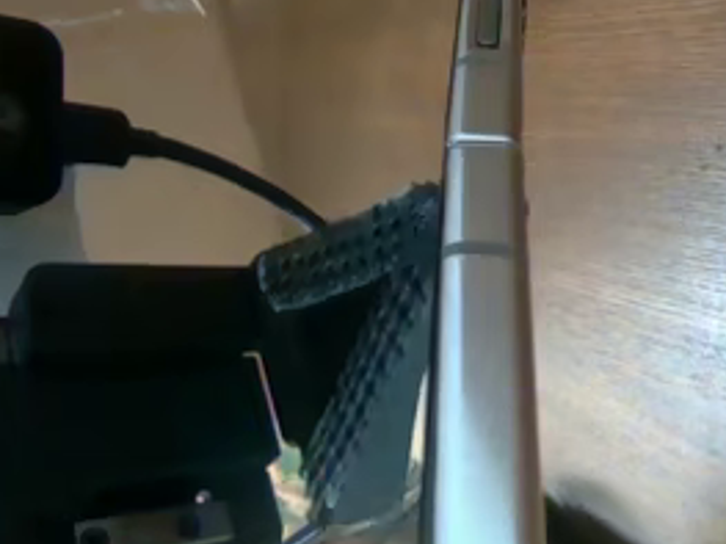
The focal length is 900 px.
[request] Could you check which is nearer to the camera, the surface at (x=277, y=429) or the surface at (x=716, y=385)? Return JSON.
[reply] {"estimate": "surface at (x=277, y=429)"}
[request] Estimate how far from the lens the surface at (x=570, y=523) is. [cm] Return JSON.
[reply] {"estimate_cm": 47.6}
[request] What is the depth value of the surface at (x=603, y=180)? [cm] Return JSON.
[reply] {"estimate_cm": 33.3}
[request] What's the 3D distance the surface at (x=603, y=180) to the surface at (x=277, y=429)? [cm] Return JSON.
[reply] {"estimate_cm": 18.0}
